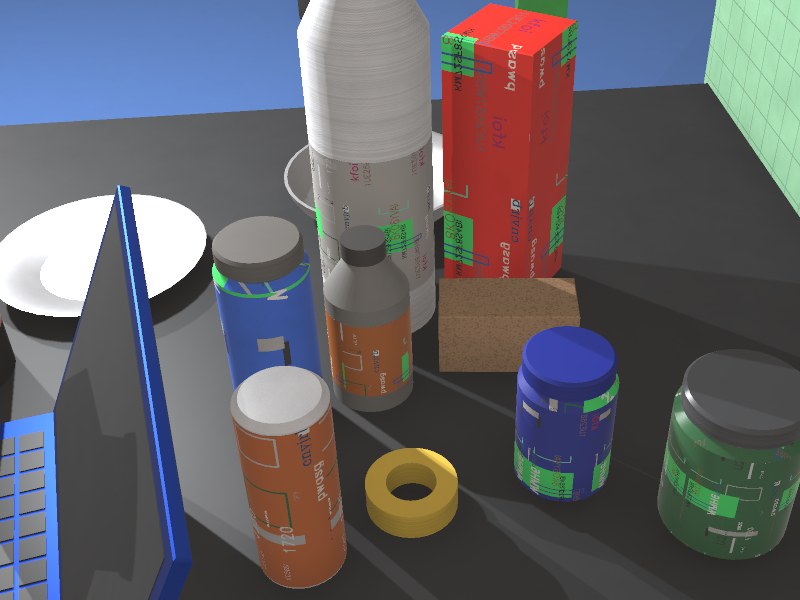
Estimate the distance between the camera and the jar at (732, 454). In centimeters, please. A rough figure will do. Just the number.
55
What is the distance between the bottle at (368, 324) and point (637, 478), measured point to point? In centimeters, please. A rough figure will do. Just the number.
20
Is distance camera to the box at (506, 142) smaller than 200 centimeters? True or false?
True
